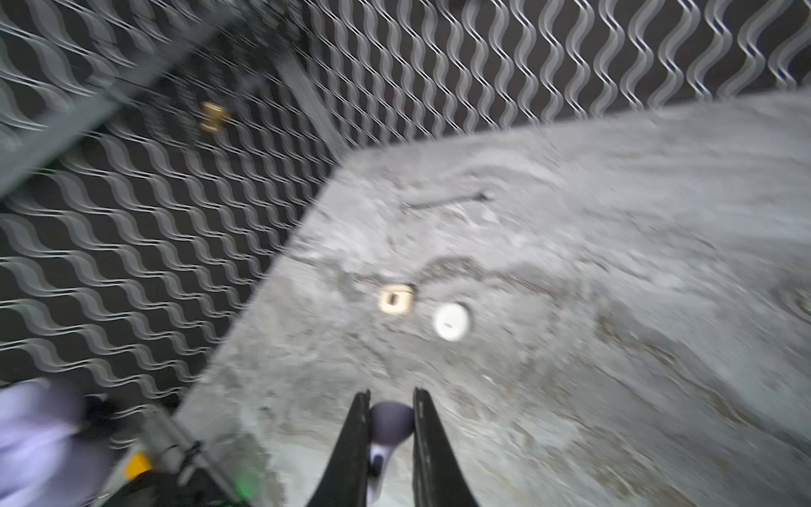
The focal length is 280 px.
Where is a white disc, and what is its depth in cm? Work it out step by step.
Pixel: (452, 317)
Endpoints: (433, 322), (470, 322)
Span in pixels = 470 − 433 = 37 px
True span ≈ 4.9 cm
Depth = focal length × true span / span in pixels = 280 × 4.9 / 37 = 37.1 cm
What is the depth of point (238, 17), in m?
0.613
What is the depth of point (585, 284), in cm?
35.3
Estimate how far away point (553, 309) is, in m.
0.353
